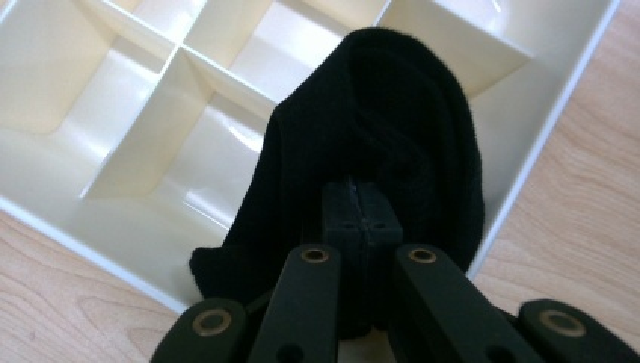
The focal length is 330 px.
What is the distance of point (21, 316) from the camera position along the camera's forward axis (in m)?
0.156

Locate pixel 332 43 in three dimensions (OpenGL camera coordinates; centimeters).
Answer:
(0.7, 7.1, -16.8)

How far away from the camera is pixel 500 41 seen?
0.395 ft

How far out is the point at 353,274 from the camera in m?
0.076

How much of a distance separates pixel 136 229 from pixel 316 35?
12.3 centimetres

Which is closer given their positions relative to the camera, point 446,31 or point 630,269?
point 446,31

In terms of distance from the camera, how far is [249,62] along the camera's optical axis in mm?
166

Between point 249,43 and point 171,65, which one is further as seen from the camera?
point 249,43

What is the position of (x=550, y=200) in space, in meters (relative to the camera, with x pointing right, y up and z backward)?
(0.119, -0.010, -0.168)

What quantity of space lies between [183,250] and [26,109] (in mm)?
101

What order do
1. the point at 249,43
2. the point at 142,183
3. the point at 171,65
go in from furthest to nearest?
the point at 249,43 → the point at 142,183 → the point at 171,65

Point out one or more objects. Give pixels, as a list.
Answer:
- black cloth [378, 135]

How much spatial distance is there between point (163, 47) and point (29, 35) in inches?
1.91

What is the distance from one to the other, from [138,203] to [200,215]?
2.9 centimetres

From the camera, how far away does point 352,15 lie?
159mm

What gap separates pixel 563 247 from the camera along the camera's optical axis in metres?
0.167

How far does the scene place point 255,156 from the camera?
16.3cm

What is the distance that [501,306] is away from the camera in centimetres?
16.4
